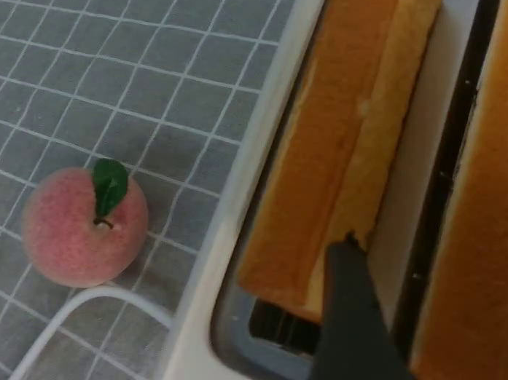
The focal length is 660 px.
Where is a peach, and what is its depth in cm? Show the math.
Pixel: (81, 250)
Opposite edges: (23, 217), (143, 240)
Apparent span = sqrt((143 - 23)^2 + (240 - 217)^2) = 122 px
True span ≈ 7.5 cm
Depth = focal length * true span / apparent span = 660 * 7.5 / 122 = 40.6 cm
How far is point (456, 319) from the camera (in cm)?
13.5
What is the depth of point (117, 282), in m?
0.440
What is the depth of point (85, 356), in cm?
42.5
